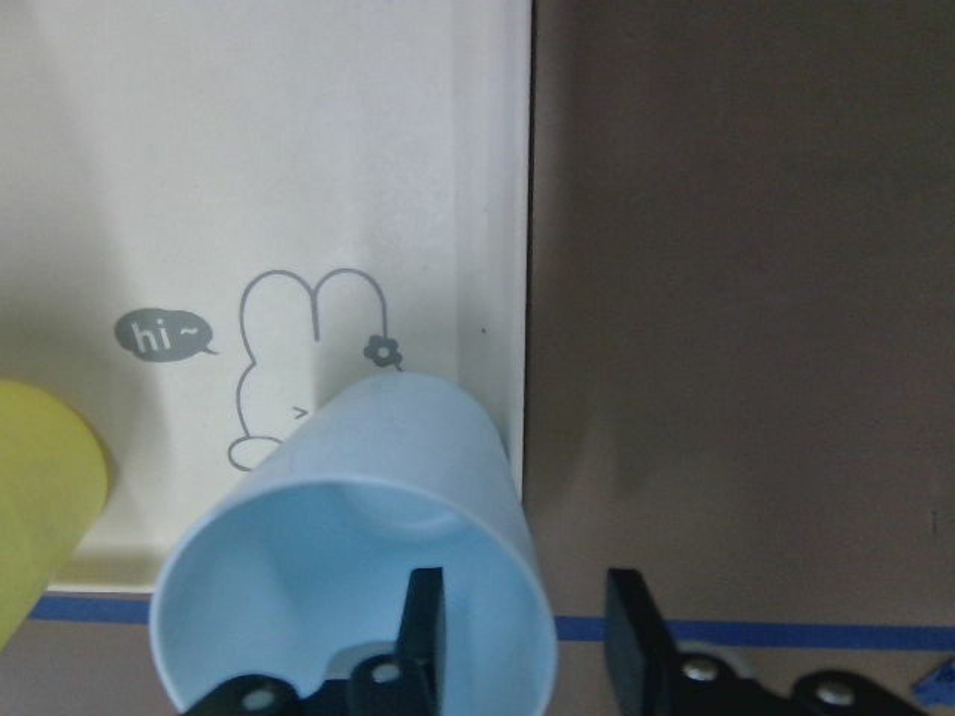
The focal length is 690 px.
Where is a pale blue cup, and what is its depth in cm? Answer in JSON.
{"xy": [360, 554], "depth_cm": 20.1}
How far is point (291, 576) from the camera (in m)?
0.179
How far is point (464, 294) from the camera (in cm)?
19.2
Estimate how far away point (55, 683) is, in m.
0.245
